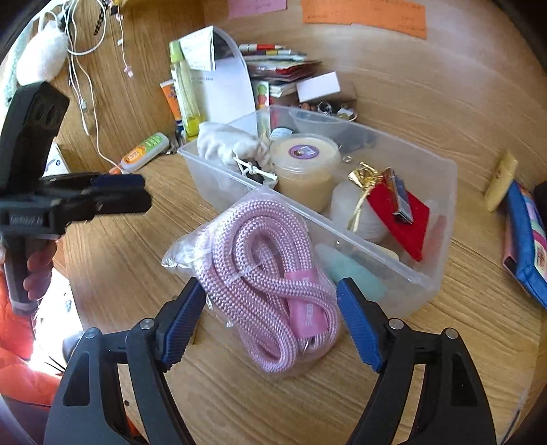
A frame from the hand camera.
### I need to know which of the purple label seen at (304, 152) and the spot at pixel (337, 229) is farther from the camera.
Farther: the purple label seen at (304, 152)

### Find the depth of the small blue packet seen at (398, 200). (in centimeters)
Its depth is about 14.8 cm.

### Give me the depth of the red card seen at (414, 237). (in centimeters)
The camera is 14.7 cm from the red card seen at (414, 237).

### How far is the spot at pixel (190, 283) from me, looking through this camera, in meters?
Around 0.101 m.

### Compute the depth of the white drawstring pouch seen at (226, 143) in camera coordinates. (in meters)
0.172 m.

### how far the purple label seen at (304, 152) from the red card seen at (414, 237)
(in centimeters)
Roughly 12.6 cm in a straight line.

